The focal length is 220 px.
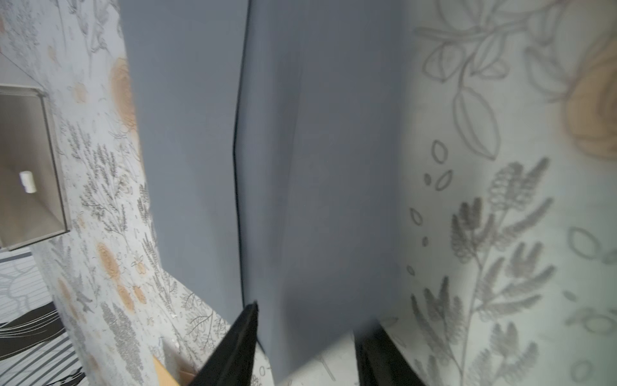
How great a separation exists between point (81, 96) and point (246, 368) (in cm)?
21.6

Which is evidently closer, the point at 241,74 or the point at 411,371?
the point at 411,371

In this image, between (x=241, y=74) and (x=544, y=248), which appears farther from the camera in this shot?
(x=241, y=74)

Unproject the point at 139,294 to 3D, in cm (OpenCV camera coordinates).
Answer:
(-16.4, 9.3, 21.2)

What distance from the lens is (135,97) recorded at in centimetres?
13.1

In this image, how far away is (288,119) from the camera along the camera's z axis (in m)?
0.08

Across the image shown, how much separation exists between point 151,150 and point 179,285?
0.323 feet

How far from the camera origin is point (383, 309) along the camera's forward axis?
9.0 cm

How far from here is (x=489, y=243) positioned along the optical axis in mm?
67

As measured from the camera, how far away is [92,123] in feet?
0.55

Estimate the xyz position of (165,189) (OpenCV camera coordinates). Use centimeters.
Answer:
(-8.9, -0.2, 13.8)

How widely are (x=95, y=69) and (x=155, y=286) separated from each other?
16.1cm

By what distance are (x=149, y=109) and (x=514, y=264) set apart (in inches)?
6.98

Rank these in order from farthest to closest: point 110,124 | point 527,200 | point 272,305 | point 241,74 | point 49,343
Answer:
point 49,343
point 110,124
point 272,305
point 241,74
point 527,200

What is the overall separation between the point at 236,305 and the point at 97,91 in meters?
0.17

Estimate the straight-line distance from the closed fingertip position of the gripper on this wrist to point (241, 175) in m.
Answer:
0.07

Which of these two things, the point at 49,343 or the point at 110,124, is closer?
the point at 110,124

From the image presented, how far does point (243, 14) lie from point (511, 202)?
0.11 metres

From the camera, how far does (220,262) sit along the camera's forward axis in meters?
0.13

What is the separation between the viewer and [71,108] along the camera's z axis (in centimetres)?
17.7

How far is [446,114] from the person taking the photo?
64mm

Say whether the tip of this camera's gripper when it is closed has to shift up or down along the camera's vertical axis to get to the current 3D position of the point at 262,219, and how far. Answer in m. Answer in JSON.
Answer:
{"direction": "up", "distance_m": 0.039}

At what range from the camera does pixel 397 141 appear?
0.07 metres

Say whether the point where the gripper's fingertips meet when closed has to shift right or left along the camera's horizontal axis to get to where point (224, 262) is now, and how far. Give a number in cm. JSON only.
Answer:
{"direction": "left", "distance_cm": 4.8}

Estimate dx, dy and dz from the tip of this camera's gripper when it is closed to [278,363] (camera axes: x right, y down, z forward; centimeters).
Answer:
(-1.7, 4.7, 3.8)

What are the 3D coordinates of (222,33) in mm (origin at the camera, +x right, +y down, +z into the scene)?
(-33, -59, 86)

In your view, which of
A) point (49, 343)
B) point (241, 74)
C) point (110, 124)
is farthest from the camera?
point (49, 343)
